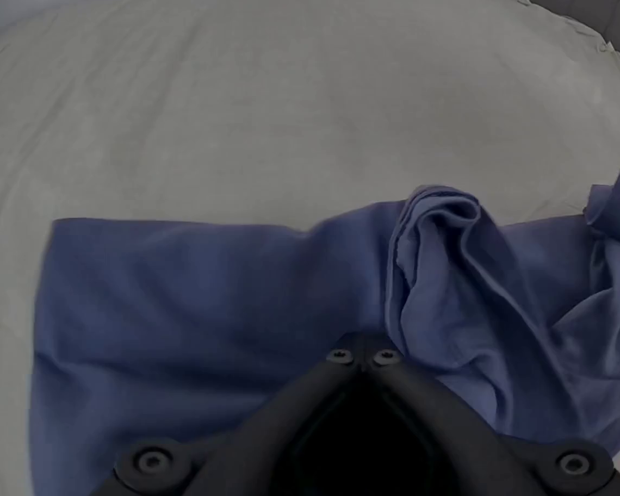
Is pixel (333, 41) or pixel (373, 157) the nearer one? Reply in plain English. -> The nearer to the camera, of pixel (333, 41) and pixel (373, 157), is pixel (373, 157).
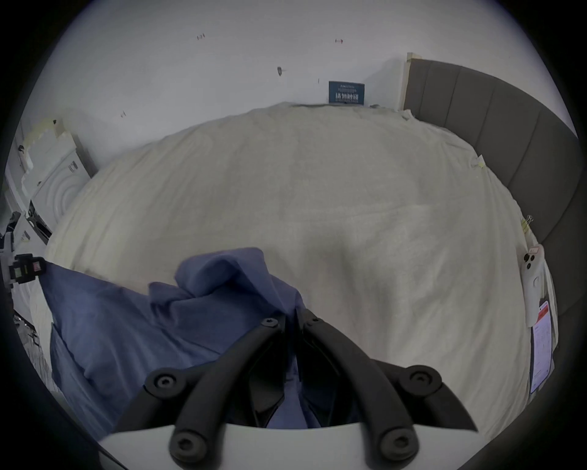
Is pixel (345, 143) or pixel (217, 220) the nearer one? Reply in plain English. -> The nearer to the camera, of pixel (345, 143) and pixel (217, 220), is pixel (217, 220).
